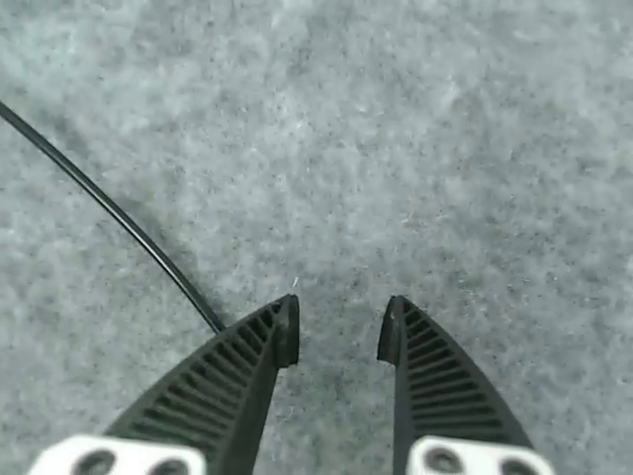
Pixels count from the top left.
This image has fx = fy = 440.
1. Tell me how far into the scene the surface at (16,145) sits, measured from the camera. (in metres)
approx. 0.178 m
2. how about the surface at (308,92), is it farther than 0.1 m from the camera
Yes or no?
yes
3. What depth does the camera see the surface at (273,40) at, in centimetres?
approx. 18.5 cm
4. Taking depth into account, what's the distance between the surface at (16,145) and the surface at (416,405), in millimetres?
approx. 180 mm
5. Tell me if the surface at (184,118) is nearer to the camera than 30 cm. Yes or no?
yes
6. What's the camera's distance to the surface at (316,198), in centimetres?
approx. 18.3 cm
